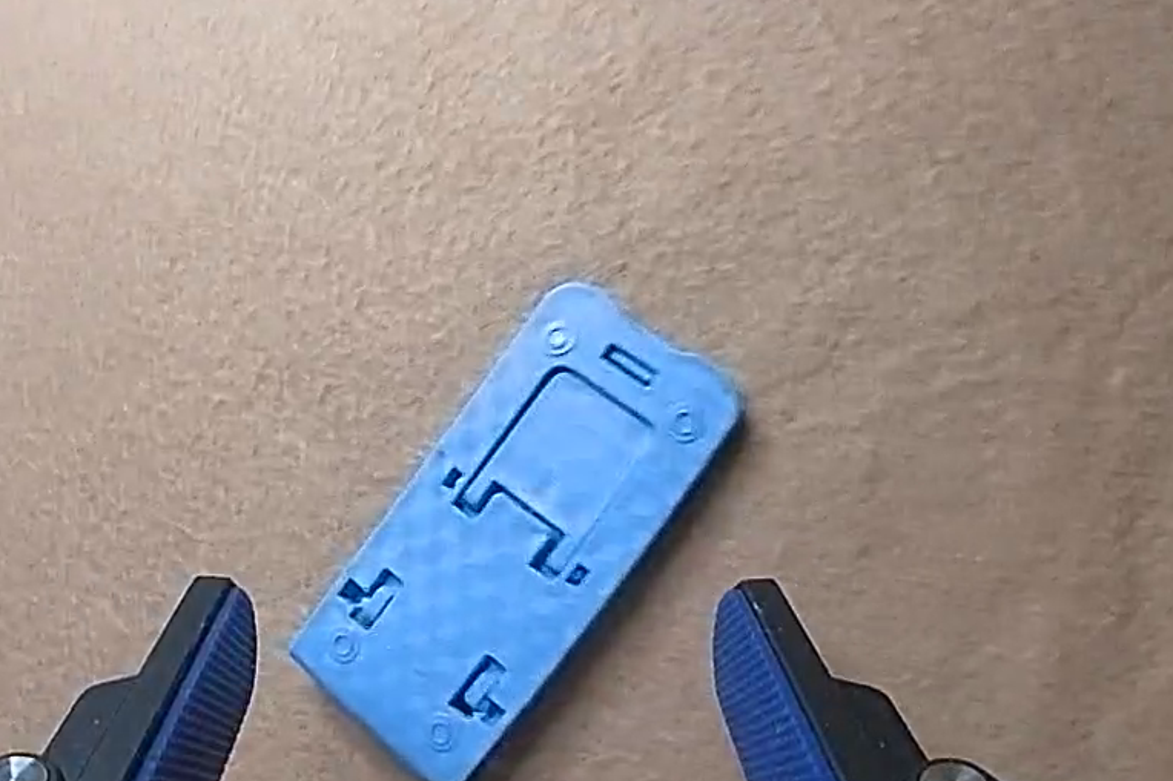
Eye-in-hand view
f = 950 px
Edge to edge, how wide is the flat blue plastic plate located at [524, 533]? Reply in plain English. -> Best guess: 1.5in.
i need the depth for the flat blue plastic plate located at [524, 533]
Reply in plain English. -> Close to 5.6in.
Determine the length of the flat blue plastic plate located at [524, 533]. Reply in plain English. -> I'd guess 3.0in.
